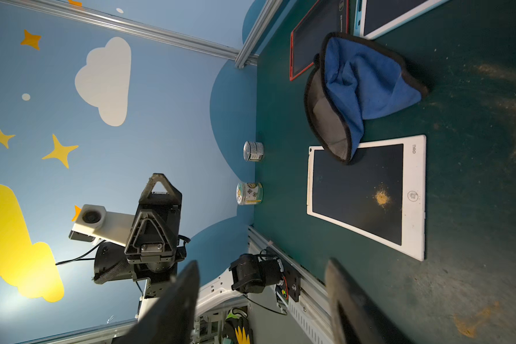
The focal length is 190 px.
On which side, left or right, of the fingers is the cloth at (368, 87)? Right.
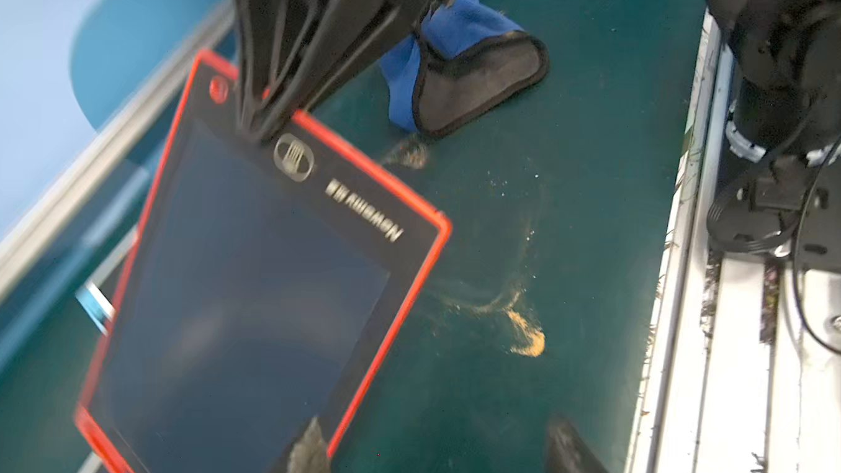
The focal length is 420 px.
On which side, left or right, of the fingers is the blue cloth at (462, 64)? Right.
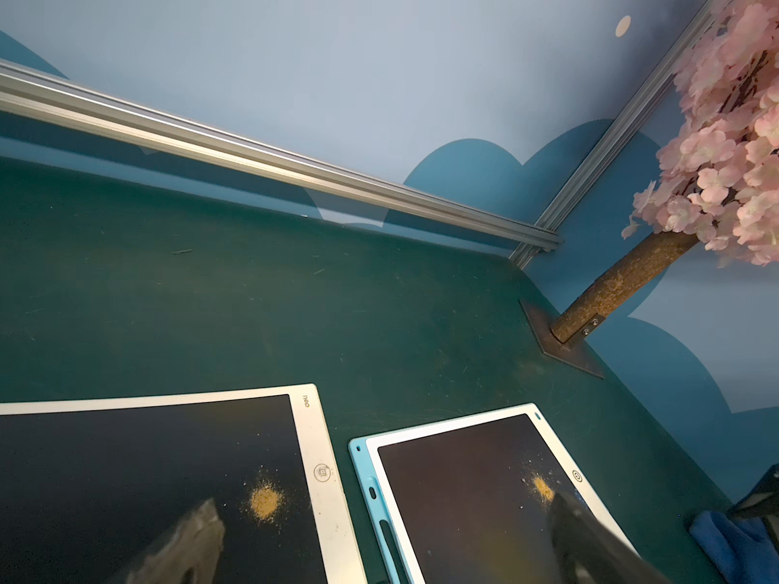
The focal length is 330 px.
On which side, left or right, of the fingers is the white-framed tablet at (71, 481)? Left.
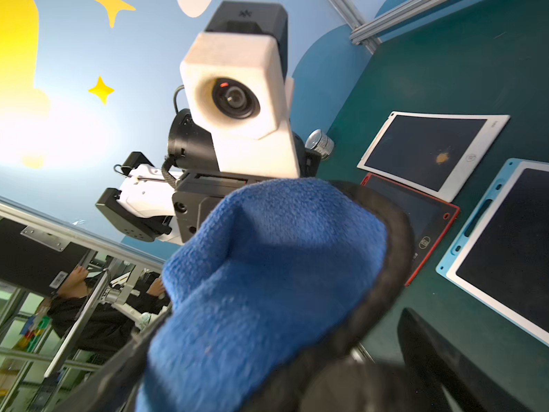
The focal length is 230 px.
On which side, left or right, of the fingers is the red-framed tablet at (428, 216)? Right.
